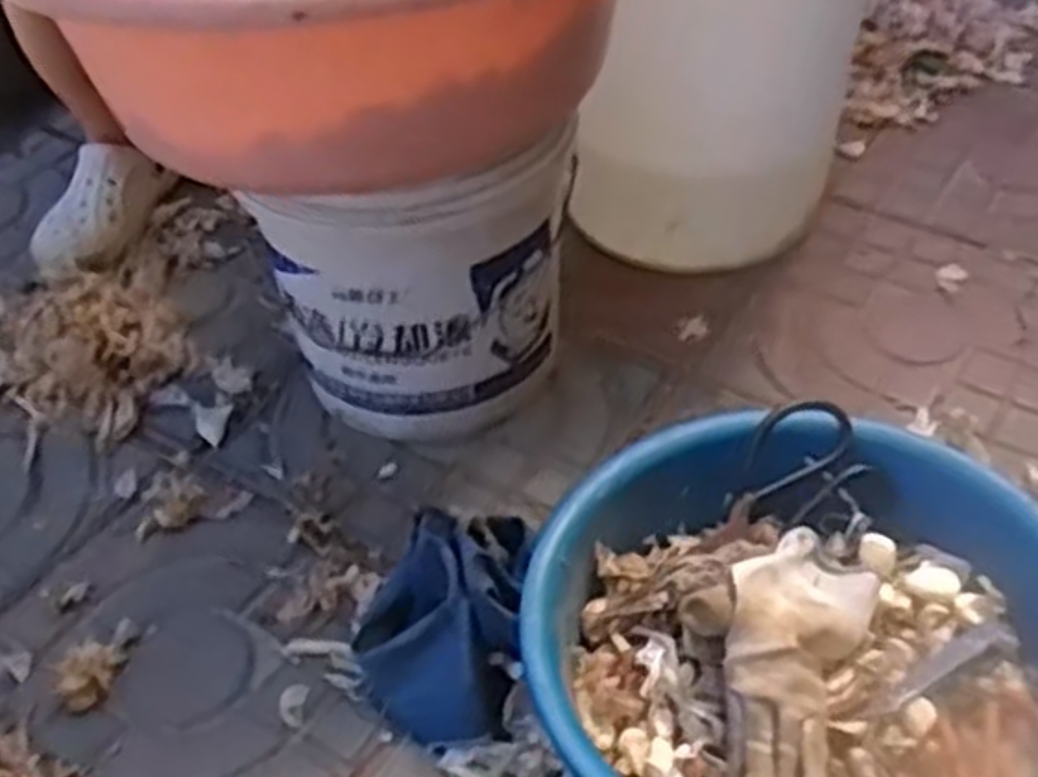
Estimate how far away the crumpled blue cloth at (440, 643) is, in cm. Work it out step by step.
Opposite edges: (437, 508), (437, 750)
True size ≈ 17.0 cm
Size in pixels = 750 - 508 = 242 px
Focal length ≈ 1170 px
Distance from the camera = focal length · true size / size in pixels = 1170 · 17.0 / 242 = 82.2 cm
